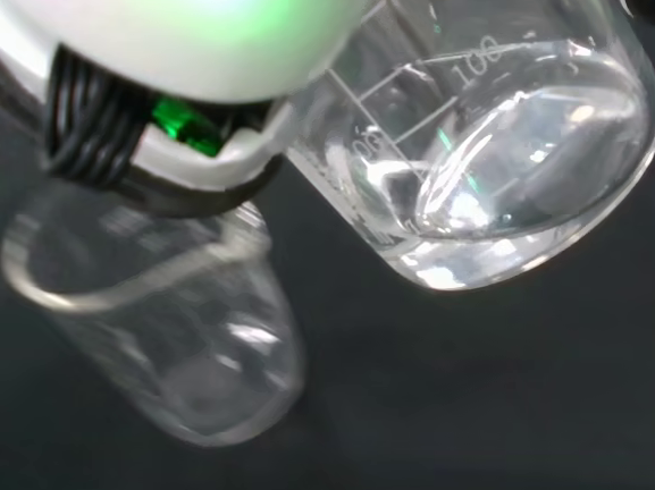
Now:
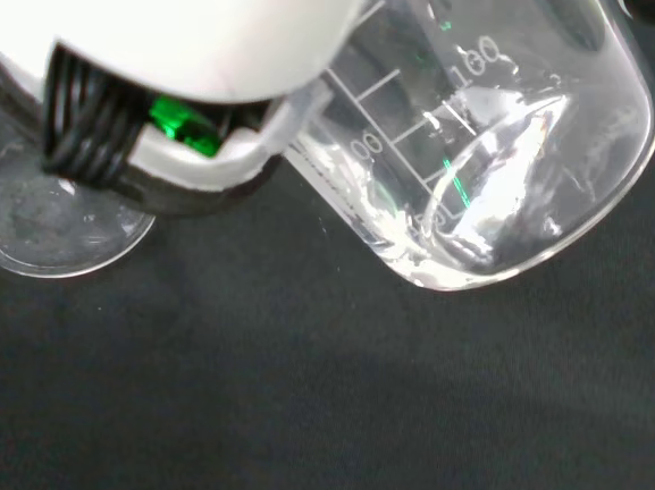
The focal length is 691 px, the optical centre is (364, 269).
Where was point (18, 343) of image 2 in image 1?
out of view
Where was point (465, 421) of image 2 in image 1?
out of view
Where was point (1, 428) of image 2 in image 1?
out of view
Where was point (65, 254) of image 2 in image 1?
[220, 416]
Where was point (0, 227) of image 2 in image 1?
[169, 402]
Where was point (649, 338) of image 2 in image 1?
out of view
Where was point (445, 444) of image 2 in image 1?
out of view
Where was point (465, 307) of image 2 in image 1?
[581, 405]
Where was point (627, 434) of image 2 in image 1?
out of view
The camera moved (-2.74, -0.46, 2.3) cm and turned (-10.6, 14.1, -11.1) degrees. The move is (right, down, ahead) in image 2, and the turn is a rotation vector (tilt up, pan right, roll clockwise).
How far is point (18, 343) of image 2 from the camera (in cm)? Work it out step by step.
In image 1: out of view, so can't triangulate
Depth ≈ 21.3 cm
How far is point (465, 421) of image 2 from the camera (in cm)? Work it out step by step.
In image 1: out of view, so can't triangulate
Depth ≈ 22.1 cm
